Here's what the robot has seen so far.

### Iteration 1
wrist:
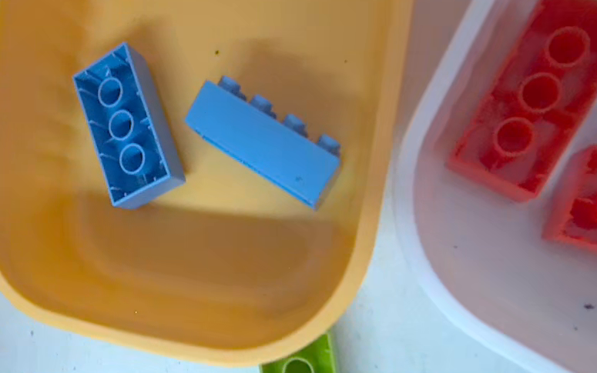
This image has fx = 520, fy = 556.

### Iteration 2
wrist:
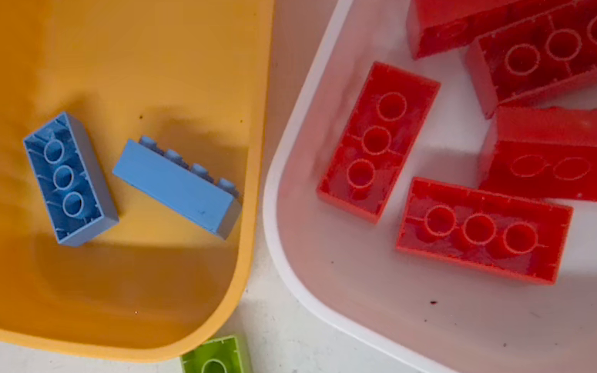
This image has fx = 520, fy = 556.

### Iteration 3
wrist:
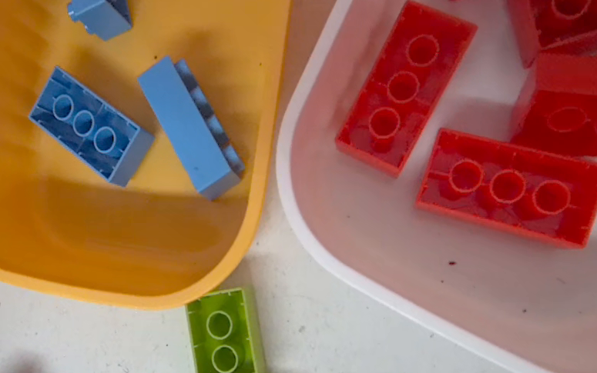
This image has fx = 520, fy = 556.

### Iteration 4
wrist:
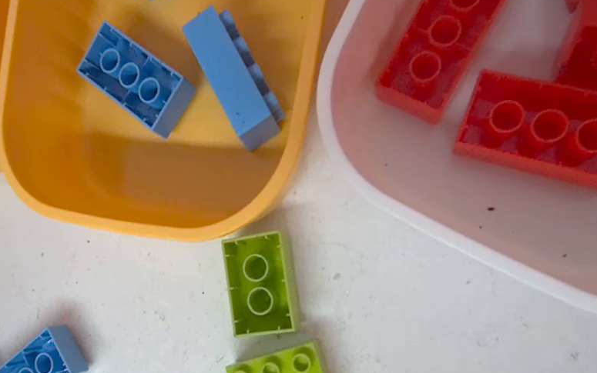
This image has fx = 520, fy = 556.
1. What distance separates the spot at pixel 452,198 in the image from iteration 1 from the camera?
9.2 in
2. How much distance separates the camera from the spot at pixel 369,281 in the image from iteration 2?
10.7 in

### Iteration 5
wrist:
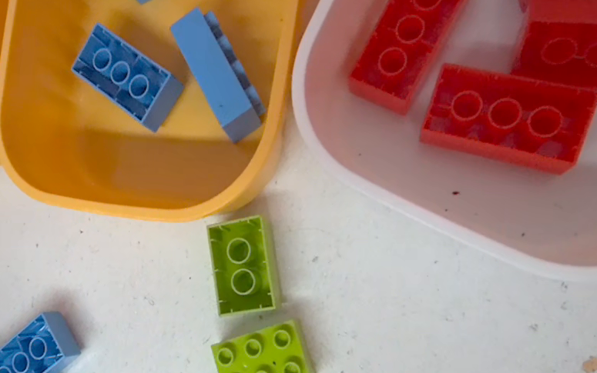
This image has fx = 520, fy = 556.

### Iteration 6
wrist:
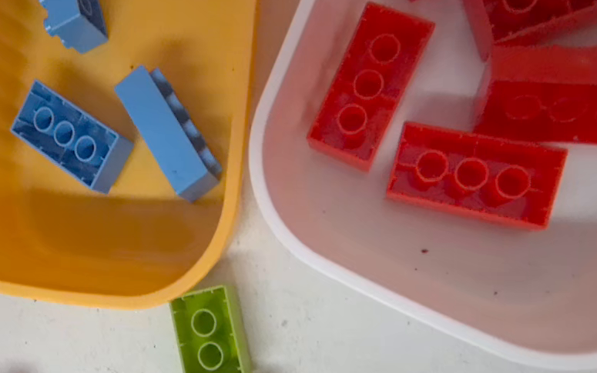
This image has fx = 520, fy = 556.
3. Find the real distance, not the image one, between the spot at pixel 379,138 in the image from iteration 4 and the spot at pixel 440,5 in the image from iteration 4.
2.4 in
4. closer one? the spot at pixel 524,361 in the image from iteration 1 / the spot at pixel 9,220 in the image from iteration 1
the spot at pixel 524,361 in the image from iteration 1
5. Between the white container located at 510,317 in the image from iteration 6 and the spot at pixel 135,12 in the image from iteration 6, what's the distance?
9.6 in
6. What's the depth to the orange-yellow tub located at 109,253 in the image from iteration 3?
10.9 in
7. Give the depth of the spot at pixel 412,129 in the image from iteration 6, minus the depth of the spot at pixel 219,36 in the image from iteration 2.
-1.9 in
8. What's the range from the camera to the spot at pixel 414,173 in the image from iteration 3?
10.5 in
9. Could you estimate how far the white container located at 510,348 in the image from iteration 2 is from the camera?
10.3 in
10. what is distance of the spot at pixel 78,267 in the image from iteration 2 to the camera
11.2 in
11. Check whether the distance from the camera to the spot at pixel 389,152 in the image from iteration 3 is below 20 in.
yes
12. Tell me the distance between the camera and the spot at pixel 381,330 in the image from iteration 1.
9.2 in
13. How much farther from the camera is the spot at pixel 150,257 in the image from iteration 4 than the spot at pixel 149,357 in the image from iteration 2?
3.4 in
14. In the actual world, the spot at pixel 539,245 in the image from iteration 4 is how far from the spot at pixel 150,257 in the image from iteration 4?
7.7 in
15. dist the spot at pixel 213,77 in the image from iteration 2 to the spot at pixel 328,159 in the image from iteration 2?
3.3 in
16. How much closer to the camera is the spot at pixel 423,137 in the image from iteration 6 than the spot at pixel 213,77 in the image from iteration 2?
1.7 in
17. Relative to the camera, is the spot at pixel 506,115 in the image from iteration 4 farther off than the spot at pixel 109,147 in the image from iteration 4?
no
